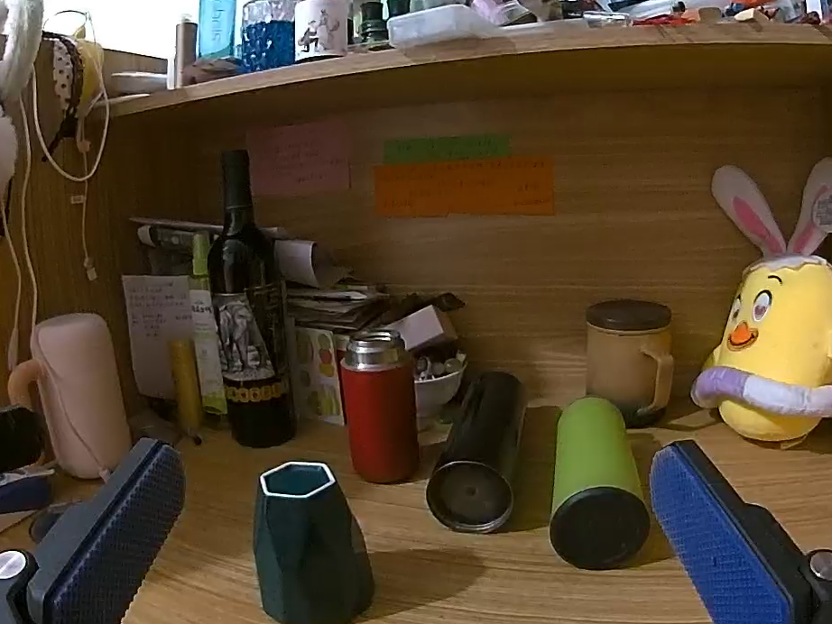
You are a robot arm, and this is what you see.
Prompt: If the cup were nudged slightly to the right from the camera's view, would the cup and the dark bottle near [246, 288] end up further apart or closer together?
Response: Closer together

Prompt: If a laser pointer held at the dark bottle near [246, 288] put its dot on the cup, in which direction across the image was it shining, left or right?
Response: Left

